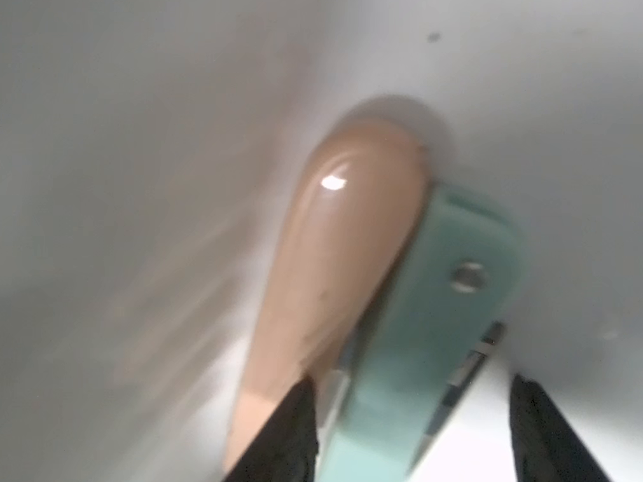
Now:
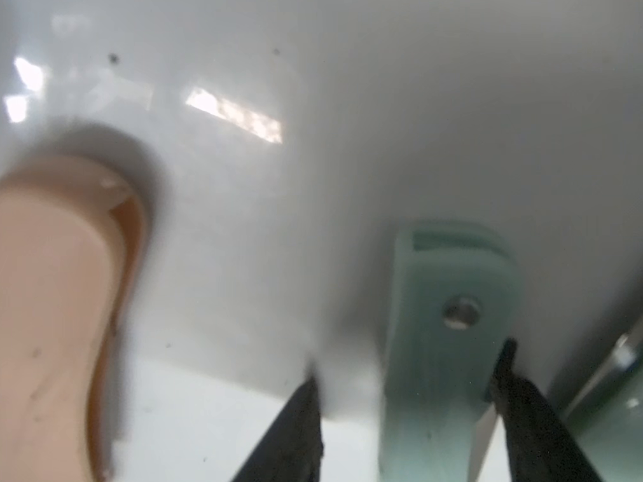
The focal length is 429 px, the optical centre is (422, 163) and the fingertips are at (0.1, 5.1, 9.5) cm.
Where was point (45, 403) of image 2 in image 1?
[310, 346]
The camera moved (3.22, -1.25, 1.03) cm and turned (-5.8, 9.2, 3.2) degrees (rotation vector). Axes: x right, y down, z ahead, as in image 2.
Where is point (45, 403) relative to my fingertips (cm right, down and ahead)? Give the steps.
Same point in image 1: (310, 346)
Lens distortion: small
With the camera's turn undone = (310, 346) rotated by (5.8, -9.2, -3.2) degrees = (248, 313)
Parallax in x = 248 - 45 = 203 px
Pixels from centre = 248 - 422 = -174 px
Depth = (focal length · move right - pixels from centre · move ahead) / parallax = (429 · 3.22 - (-174) · 1.03) / 203 = (1381.38 - (-179.22)) / 203 = 1560.6 / 203 = 7.7 cm
Right of the camera ≈ -6.8 cm
Down from the camera ≈ 4.0 cm
From the fingertips = (right, down, depth) - fingertips = (-6.8, 4.0, 7.7) - (0.1, 5.1, 9.5) = (-6.9, -1.1, -1.8) cm
Between the fingers? no
